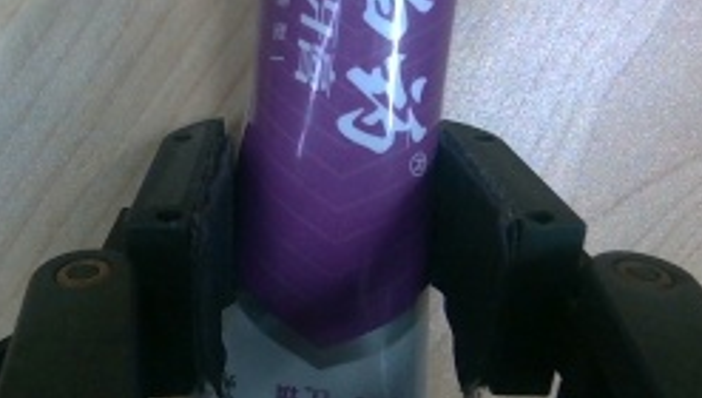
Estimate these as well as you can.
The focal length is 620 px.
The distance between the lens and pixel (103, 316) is 0.062 metres.
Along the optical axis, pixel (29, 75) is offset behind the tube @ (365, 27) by 0.027 metres.
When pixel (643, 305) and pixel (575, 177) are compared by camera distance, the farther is pixel (575, 177).
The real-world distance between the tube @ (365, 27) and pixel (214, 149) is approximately 0.026 metres.
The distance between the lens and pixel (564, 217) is 0.073 metres.
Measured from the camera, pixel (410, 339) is 0.086 metres away.
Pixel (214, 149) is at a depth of 0.083 metres.
